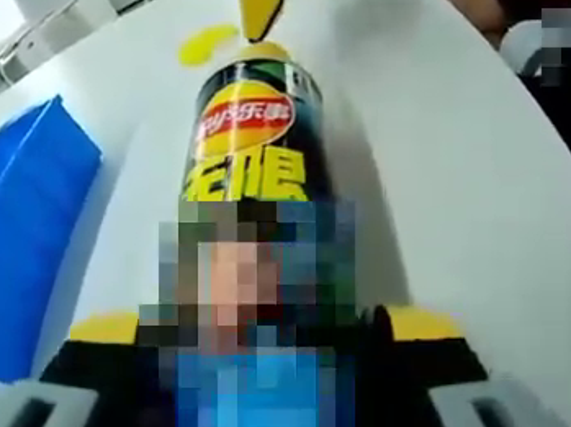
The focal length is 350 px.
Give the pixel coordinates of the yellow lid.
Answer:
(206,43)

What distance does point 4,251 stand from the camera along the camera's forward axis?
0.17 meters

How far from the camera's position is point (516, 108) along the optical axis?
0.16 m

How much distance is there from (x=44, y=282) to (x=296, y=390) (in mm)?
210

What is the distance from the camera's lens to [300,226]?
100mm

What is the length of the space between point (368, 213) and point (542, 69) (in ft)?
1.13

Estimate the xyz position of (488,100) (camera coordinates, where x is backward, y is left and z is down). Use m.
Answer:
(-0.171, -0.123, -0.061)

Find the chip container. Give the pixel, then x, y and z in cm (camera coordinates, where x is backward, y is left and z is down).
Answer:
(251, 143), at (-11.2, 1.1, -2.3)

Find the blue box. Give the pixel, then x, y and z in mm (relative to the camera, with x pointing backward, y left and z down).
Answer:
[0,236], at (-163, 178, 25)

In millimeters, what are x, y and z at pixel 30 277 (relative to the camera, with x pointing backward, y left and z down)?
(-185, 170, 53)

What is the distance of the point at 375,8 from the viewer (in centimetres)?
27.0

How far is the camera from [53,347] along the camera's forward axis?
0.576 ft

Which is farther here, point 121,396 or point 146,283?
point 146,283

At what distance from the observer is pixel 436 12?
236 mm

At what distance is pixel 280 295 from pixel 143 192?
0.18m

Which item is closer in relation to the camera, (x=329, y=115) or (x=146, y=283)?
(x=146, y=283)

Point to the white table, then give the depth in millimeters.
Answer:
(467, 192), 150 millimeters

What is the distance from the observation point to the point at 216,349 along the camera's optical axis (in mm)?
82

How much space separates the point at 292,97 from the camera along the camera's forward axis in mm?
130

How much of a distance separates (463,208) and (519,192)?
1.22 inches

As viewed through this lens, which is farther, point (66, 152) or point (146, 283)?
point (66, 152)
